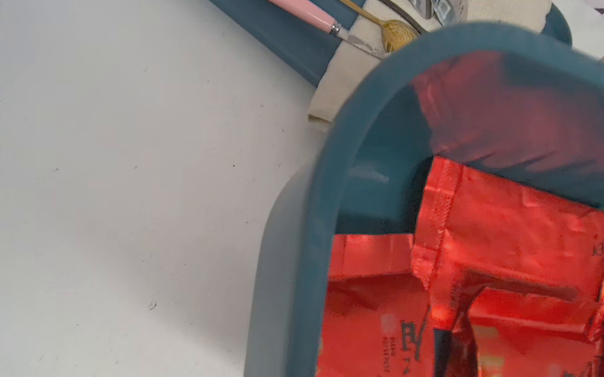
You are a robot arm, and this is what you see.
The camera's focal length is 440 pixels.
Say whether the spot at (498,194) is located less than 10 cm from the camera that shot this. nope
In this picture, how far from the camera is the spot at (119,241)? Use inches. 10.6 in
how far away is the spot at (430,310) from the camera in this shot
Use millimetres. 159 mm
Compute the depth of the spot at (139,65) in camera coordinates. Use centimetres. 32.0 cm
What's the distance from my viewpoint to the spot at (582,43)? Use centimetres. 50.0 cm
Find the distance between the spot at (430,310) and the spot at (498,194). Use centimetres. 5.0 cm
